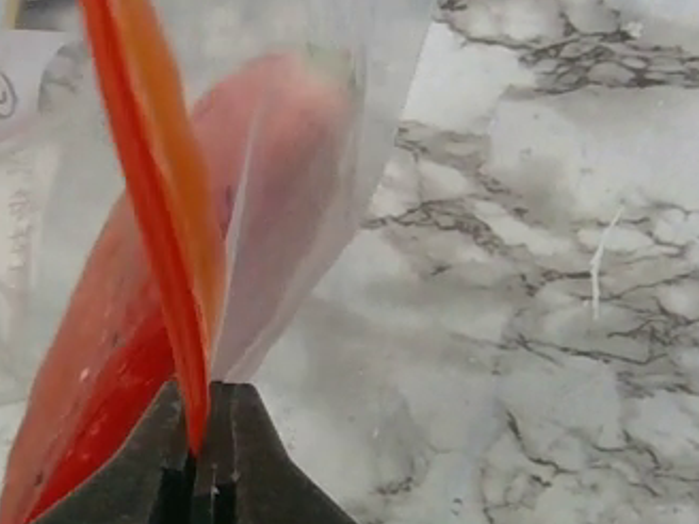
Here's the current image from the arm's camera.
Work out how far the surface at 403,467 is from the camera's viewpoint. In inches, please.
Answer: 13.8 in
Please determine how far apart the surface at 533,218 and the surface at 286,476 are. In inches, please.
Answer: 10.2 in
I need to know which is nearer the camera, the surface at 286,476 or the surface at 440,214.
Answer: the surface at 286,476
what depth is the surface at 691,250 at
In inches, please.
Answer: 12.7 in
